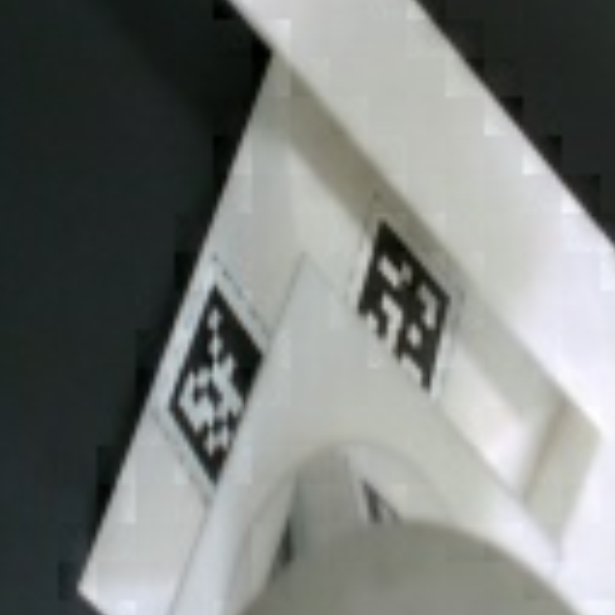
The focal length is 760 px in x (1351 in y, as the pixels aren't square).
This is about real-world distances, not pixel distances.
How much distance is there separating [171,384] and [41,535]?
0.142 ft

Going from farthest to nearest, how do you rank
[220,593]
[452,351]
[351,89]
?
[452,351] → [351,89] → [220,593]

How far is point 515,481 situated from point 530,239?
0.123 feet

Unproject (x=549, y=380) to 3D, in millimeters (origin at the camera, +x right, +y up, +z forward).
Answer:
(59, -10, 183)

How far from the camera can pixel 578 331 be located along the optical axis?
16.8 centimetres

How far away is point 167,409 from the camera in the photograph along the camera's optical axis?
0.180 m

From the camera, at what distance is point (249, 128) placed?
18.0 centimetres

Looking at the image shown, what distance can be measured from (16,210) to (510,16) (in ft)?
0.408

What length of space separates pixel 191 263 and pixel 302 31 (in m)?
0.050

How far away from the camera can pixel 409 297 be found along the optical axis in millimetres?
178

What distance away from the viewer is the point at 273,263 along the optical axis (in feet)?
0.567

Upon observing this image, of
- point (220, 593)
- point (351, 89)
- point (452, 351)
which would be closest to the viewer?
point (220, 593)

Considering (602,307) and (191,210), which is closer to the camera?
(602,307)

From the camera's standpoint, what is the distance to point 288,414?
0.427 feet

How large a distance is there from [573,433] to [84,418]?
0.390ft

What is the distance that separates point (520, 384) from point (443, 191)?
0.129 feet

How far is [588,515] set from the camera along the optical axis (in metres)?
0.172

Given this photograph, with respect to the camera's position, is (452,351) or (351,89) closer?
(351,89)

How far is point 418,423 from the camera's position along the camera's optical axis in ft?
0.436

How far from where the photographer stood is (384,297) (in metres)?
0.177

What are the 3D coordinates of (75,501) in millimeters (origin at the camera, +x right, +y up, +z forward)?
(-58, -27, 194)

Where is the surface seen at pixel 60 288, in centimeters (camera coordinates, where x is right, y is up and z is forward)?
(-6.0, 0.3, 19.0)

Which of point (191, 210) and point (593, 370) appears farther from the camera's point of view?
point (191, 210)
